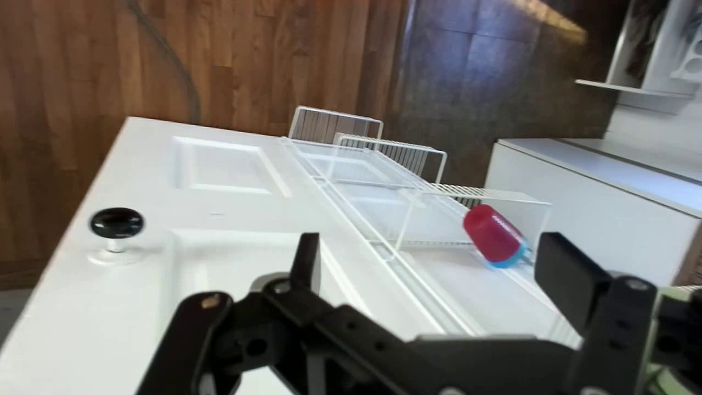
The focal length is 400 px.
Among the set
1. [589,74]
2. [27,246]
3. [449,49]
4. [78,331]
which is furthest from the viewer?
[589,74]

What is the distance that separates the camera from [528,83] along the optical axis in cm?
157.7

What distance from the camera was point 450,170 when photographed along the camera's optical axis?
5.346ft

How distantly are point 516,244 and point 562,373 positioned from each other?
2.088ft

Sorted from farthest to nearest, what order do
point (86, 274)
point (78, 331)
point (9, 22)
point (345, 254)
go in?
point (9, 22), point (345, 254), point (86, 274), point (78, 331)

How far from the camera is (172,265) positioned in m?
0.489

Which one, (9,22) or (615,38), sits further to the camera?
(615,38)

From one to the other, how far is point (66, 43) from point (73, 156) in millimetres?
297

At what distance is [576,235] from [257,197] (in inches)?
42.08

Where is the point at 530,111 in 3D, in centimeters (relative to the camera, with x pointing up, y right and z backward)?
(36.0, 71.9, -164.0)

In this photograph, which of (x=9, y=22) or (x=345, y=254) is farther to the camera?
(x=9, y=22)

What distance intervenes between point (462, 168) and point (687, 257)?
0.796 metres

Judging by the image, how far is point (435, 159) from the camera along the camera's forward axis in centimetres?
156.3

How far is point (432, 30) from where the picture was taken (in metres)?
1.354

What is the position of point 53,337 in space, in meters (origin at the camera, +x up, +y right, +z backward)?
(-0.120, -0.261, -0.350)

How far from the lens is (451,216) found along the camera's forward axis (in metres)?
0.902

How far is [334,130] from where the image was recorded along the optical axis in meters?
1.356

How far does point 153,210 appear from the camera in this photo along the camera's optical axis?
0.621 meters

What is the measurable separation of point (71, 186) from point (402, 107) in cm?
105.6

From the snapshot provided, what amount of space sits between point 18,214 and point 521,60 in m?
1.711

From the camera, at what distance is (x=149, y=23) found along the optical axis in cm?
105.5

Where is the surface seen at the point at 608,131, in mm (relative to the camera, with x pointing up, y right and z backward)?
(309, 1155, -1829)

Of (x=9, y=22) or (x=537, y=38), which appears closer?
(x=9, y=22)
